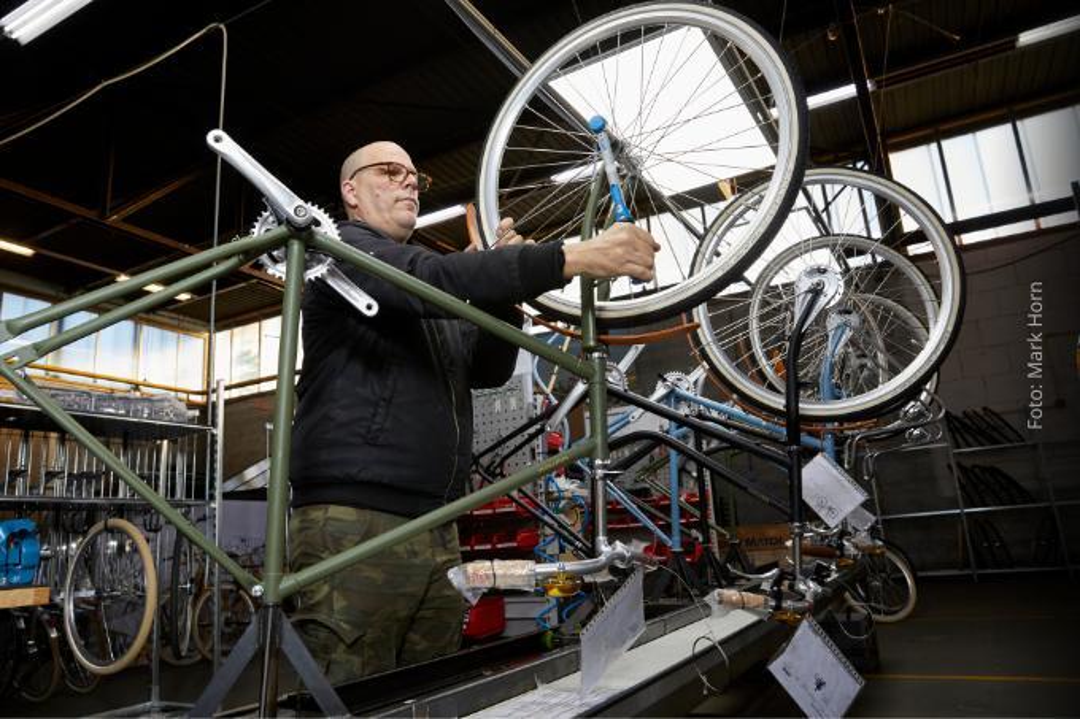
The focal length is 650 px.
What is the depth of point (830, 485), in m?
1.82
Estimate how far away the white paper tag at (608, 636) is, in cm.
95.4
